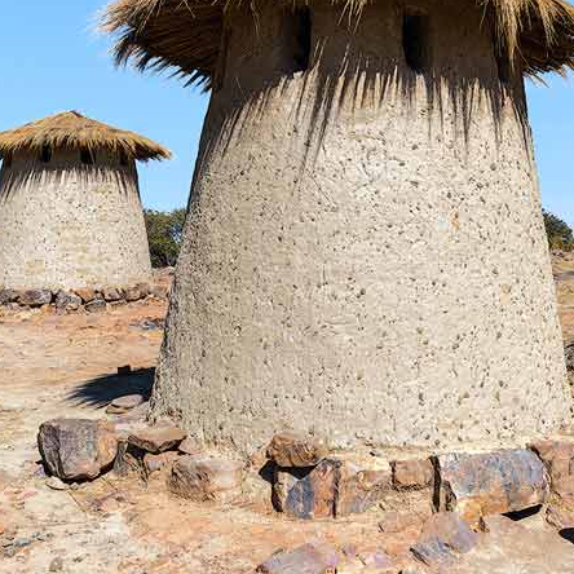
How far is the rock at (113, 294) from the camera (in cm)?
1385.9
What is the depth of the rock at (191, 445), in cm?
475.4
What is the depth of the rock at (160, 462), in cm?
468.0
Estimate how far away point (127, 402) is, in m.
6.242
